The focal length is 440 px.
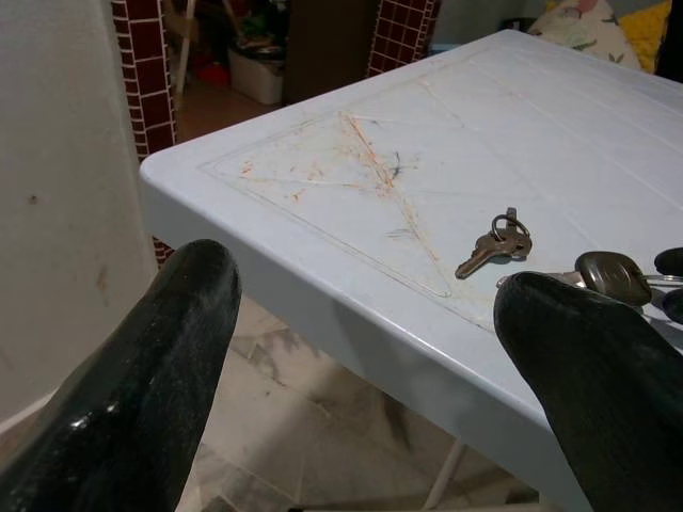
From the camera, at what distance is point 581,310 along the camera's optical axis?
0.248 feet

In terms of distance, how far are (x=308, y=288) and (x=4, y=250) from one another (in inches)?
23.31

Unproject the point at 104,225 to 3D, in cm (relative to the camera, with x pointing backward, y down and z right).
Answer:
(-69.5, -4.6, -38.6)

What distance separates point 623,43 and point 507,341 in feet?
4.280

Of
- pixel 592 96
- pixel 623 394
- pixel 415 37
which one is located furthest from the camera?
pixel 415 37

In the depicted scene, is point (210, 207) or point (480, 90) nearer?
point (210, 207)

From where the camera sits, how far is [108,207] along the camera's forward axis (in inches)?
26.97

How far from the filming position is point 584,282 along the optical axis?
218 mm

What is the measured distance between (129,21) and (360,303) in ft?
1.819

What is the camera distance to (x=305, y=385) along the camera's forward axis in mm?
930

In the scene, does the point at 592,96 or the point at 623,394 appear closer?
the point at 623,394

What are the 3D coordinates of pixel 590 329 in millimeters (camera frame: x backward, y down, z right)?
(-71, 13, 41)

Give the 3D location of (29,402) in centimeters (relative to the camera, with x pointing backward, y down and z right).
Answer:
(-72.7, 25.2, -53.0)

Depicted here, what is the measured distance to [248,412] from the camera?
87.2 centimetres

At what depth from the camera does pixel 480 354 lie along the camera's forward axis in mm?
179

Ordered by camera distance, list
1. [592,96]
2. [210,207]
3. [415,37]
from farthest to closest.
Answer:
1. [415,37]
2. [592,96]
3. [210,207]

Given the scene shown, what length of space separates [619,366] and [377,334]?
129 mm

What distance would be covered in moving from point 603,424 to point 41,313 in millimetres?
800

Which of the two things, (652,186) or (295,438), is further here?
(295,438)

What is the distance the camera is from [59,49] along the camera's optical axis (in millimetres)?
527

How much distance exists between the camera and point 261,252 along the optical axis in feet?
0.693

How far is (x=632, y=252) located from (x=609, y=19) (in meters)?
1.152

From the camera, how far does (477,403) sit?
0.567 ft
